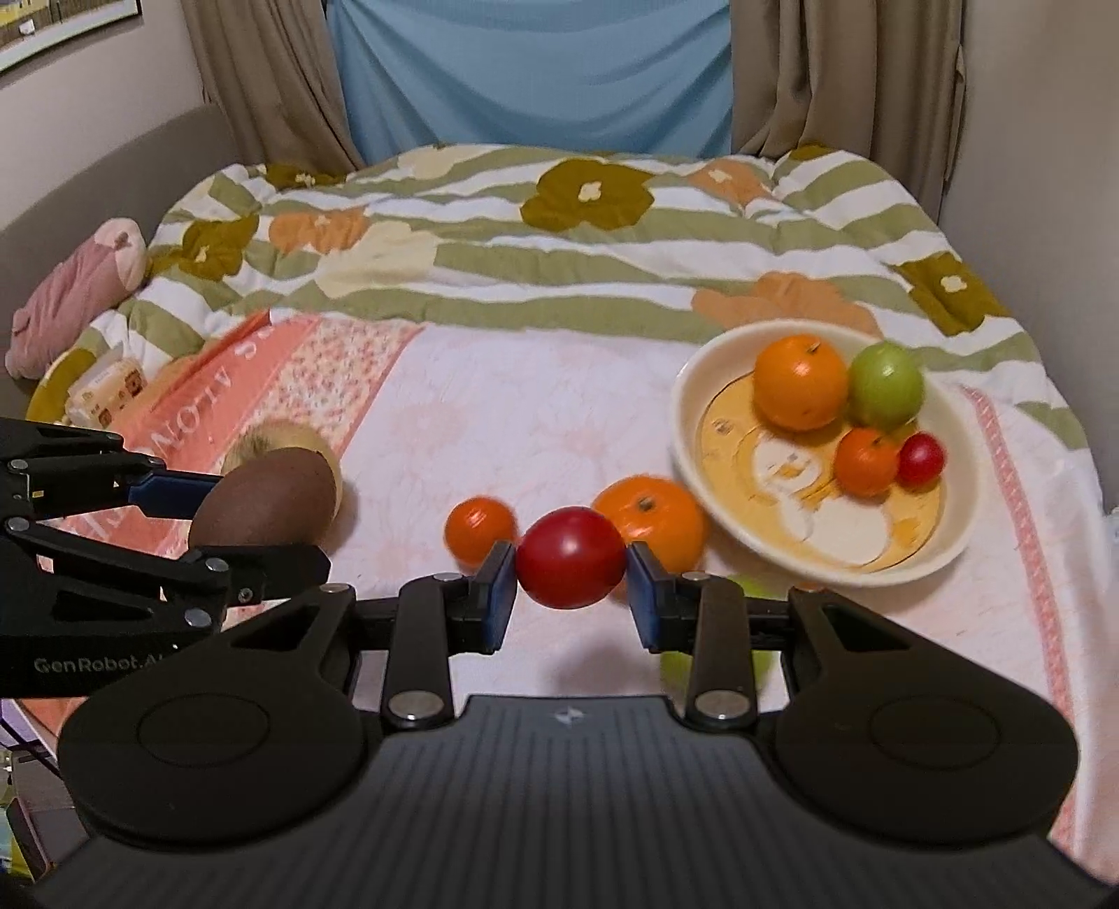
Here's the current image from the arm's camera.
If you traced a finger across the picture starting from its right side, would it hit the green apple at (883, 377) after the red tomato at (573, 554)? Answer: no
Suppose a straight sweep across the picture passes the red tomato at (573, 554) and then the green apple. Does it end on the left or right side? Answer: right
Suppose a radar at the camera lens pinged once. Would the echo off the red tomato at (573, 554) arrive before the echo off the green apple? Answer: yes
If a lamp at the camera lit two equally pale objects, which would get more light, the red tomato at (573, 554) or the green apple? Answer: the red tomato
